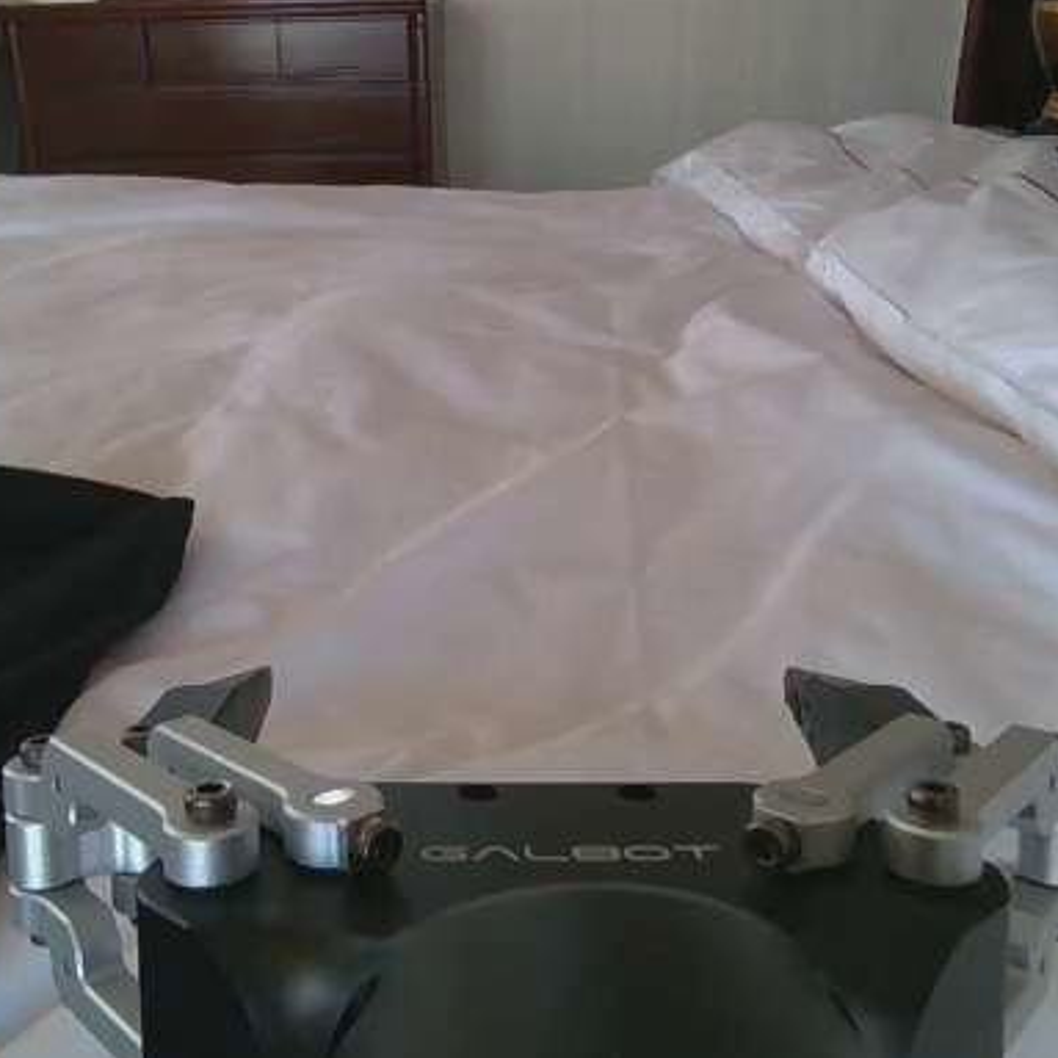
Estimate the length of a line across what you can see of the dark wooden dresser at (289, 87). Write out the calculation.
Real size ≈ 114.8 cm
Opposite edges: (17, 87), (437, 87)
Size in the image = 437 − 17 = 420 px
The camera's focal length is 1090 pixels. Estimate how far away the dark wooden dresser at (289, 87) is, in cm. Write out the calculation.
Depth = focal length × real size ÷ size in the image = 1090 × 114.8 ÷ 420 = 297.9 cm
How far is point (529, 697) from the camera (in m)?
0.417
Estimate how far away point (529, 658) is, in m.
0.439
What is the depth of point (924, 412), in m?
0.611
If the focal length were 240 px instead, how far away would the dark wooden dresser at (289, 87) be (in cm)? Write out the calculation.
Depth = focal length × real size ÷ size in the image = 240 × 114.8 ÷ 420 = 65.6 cm
